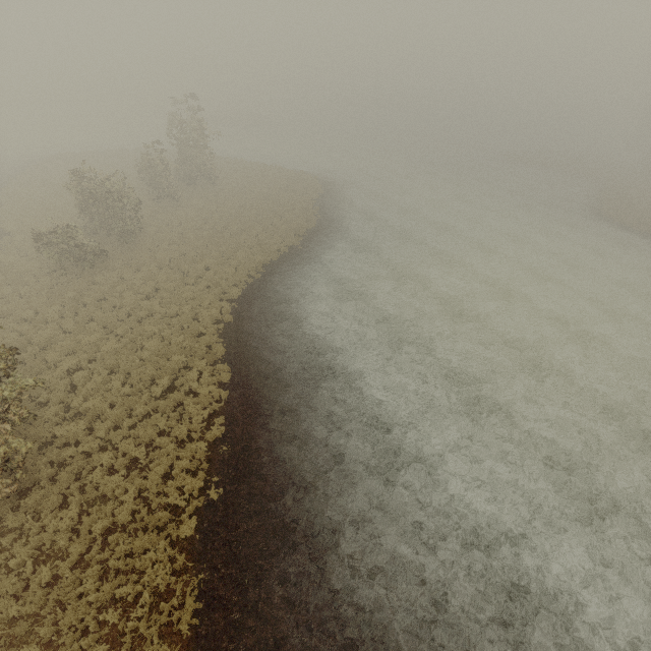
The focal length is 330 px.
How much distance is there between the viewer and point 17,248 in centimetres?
2188

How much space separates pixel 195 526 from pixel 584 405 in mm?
17692

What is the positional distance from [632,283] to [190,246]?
35.0 metres

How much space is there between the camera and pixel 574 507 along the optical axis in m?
11.8

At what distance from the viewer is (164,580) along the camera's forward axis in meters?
8.96

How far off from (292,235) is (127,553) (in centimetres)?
2234

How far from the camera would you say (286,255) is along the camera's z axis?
24312mm

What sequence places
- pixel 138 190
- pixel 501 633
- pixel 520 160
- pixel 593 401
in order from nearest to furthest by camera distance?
1. pixel 501 633
2. pixel 593 401
3. pixel 138 190
4. pixel 520 160

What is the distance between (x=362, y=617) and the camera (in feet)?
28.8

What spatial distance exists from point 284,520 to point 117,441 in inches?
262

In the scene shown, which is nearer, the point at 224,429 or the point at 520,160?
the point at 224,429

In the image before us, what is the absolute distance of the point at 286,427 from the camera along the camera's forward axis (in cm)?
1307

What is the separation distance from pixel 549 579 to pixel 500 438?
487cm

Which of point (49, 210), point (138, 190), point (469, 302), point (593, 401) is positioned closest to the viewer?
point (593, 401)

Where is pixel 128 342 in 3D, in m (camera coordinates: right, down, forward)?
(-9.52, 0.81, 15.74)

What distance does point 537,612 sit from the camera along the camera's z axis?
30.5ft

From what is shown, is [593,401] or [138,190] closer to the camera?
[593,401]

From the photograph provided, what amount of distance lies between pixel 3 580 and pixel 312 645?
322 inches

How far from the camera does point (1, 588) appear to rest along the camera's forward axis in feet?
27.7

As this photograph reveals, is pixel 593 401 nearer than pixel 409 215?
Yes

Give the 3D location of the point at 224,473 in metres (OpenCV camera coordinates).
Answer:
(-3.54, 5.18, 11.40)

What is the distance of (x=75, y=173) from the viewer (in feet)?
68.5
